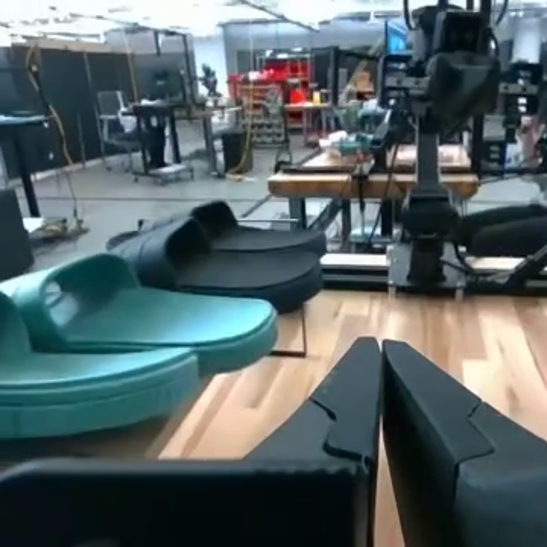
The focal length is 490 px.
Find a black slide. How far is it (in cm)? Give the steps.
Position in the image: (175, 260)
Opposite edges: (122, 243), (322, 281)
Apparent span = √((322 - 122)² + (281 - 243)²) = 204 px
Actual span ≈ 18.4 cm
Distance = focal length × actual span / apparent span = 490 × 18.4 / 204 = 44.2 cm
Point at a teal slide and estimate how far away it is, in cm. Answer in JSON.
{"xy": [90, 312], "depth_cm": 38.1}
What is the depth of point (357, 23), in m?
5.094
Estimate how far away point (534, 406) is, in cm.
53.7
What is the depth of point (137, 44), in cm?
498.3
